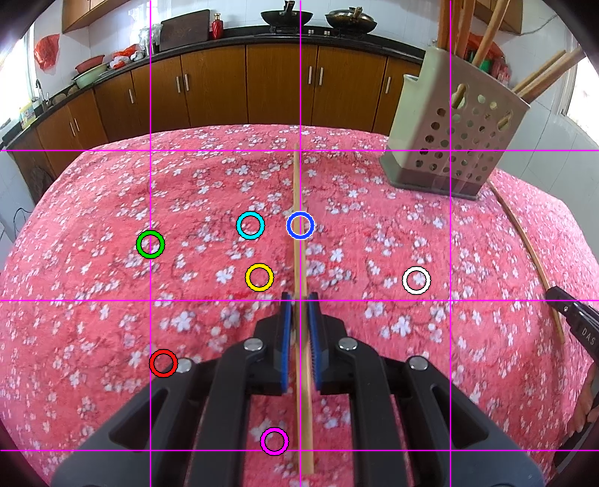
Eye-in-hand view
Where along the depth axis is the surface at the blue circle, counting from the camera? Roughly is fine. 16 cm
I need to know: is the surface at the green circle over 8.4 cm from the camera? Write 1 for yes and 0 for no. 1
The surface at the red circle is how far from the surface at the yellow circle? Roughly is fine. 8 cm
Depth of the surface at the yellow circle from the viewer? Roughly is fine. 14 cm
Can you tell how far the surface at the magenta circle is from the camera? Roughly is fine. 8 cm
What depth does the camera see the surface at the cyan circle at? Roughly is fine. 17 cm
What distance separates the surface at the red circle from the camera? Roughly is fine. 10 cm
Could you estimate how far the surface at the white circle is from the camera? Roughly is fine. 14 cm
